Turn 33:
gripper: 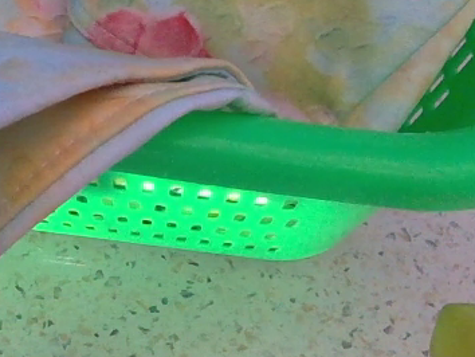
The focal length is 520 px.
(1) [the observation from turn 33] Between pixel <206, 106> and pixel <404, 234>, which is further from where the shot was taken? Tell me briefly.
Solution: Pixel <404, 234>.
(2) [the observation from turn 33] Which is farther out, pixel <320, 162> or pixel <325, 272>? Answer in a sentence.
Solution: The more distant is pixel <325, 272>.
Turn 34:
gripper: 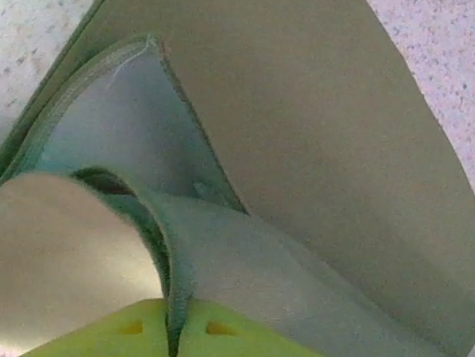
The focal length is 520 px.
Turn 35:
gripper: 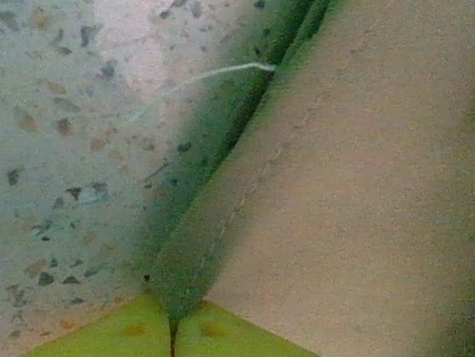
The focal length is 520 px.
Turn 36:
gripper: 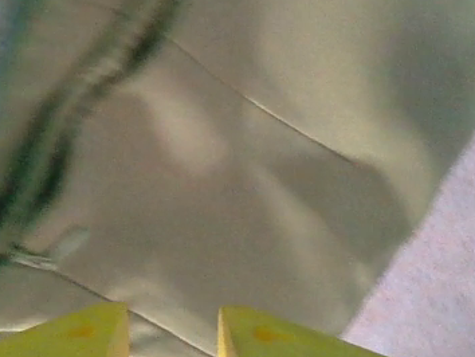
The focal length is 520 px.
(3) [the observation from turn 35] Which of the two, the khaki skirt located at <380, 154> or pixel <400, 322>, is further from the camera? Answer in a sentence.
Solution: The farther one is pixel <400, 322>.
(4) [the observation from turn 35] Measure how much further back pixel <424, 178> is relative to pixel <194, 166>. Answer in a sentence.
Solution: Depth difference is 1.0 in.
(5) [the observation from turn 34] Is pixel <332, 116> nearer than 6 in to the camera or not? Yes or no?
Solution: No.
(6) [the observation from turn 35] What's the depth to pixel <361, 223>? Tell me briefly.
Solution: Roughly 4.0 in.
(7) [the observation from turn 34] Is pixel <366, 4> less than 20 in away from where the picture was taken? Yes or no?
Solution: Yes.
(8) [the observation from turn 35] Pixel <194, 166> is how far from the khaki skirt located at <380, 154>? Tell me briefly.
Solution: Around 1.3 in, point to point.
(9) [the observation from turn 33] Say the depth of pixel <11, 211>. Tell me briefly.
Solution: Close to 3.3 in.
